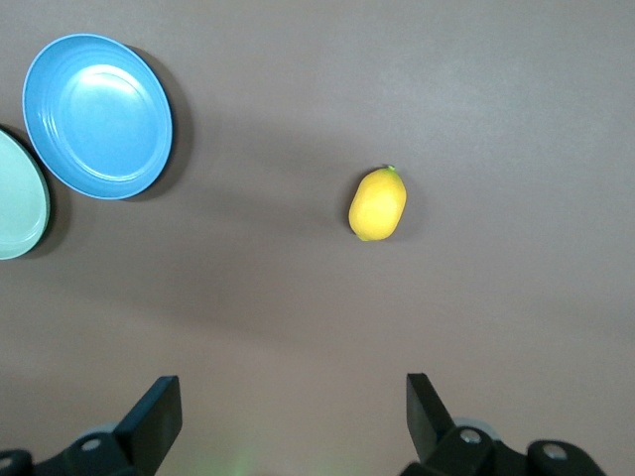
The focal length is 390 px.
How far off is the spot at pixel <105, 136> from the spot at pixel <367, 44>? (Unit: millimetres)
about 352mm
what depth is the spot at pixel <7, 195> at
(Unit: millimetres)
about 541mm
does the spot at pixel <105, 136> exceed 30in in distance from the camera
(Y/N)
N
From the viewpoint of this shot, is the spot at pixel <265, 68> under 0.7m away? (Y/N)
Y
